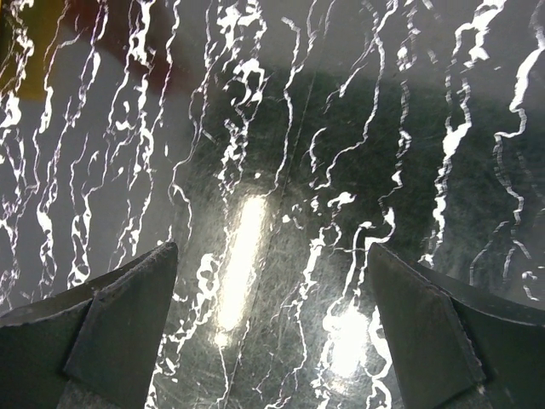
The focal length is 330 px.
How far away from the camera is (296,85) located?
302mm

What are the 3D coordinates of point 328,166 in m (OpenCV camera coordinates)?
(0.046, -0.037, 0.295)

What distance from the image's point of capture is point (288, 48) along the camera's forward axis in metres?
0.30

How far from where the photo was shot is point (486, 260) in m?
0.26

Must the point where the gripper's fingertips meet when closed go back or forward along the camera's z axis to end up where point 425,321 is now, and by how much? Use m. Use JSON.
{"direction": "back", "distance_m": 0.055}

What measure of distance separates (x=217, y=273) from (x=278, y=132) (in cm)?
14.7

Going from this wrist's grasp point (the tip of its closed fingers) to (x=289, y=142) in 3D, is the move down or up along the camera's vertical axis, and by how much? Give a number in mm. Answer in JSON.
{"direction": "up", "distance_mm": 79}

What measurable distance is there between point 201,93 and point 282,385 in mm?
291

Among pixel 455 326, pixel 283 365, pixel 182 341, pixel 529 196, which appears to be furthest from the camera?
pixel 182 341

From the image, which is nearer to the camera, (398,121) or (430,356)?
(430,356)

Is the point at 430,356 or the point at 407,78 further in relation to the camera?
the point at 407,78

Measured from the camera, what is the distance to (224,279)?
0.32 metres

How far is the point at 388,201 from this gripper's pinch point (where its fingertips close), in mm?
166

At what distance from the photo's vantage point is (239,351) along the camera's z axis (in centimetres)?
32.1

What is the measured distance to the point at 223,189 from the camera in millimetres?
323

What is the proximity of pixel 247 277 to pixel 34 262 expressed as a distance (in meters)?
0.27

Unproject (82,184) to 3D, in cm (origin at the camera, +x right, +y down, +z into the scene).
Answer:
(-21.7, -2.7, 37.0)

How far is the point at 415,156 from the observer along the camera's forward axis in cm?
27.6

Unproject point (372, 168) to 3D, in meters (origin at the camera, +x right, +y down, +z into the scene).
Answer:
(0.083, -0.034, 0.285)

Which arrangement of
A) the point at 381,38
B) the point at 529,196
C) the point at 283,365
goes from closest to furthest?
the point at 529,196 < the point at 381,38 < the point at 283,365

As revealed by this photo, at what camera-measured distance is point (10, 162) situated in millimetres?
399

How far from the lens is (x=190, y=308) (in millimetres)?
335

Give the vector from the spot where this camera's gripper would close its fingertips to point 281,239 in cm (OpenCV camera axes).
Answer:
(0.7, 1.0, 15.9)

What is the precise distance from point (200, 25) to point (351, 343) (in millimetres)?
333

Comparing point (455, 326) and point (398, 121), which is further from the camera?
point (398, 121)

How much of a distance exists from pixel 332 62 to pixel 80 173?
294 mm

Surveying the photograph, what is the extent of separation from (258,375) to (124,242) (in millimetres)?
194
